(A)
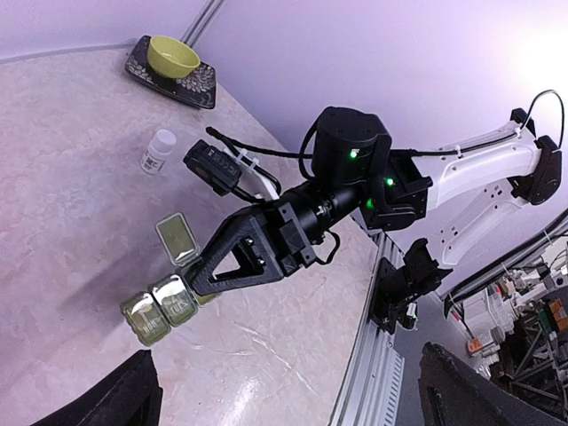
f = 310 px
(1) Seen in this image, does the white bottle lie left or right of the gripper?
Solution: left
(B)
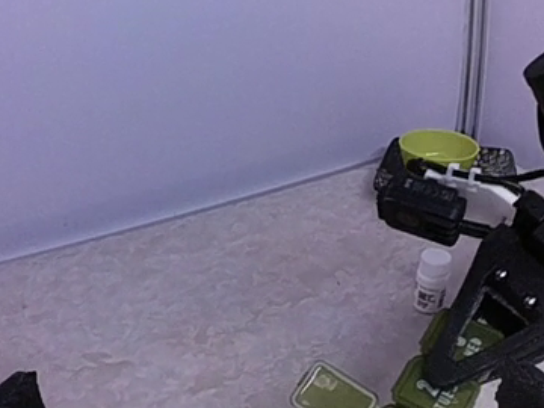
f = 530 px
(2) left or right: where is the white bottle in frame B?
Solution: right
